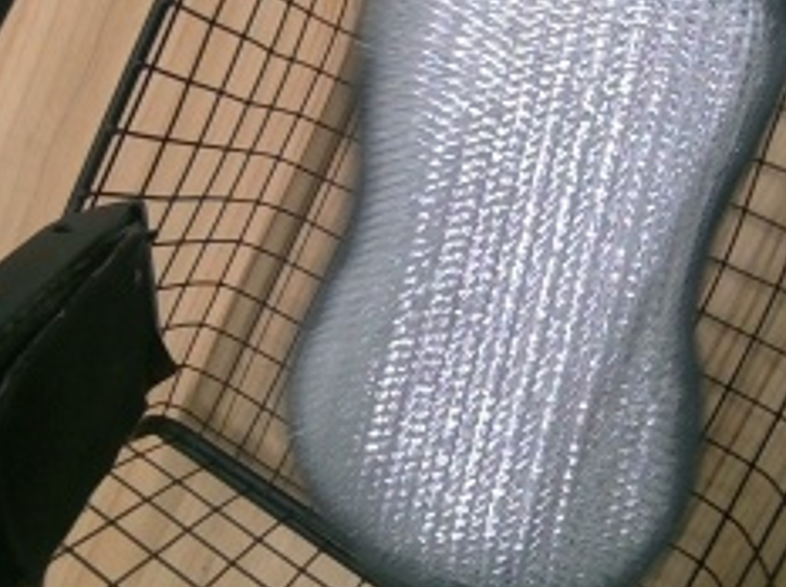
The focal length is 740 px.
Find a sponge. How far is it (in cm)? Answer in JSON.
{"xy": [548, 241], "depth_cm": 16.2}
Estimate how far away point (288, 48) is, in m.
0.211
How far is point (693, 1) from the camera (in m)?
0.158
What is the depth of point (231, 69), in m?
0.212
